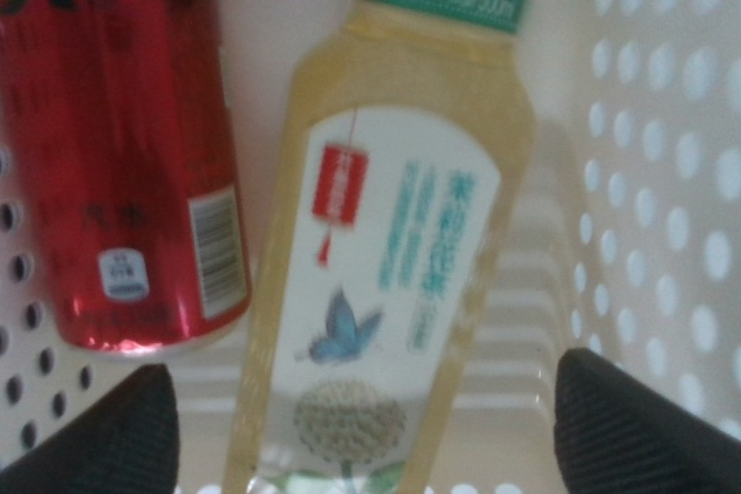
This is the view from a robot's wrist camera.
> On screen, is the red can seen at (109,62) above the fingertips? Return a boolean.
True
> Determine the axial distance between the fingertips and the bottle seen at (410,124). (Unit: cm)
Approximately 7.5cm
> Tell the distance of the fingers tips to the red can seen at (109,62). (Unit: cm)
Approximately 10.1cm
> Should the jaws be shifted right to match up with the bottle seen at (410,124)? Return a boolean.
True
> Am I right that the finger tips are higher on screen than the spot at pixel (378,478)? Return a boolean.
True
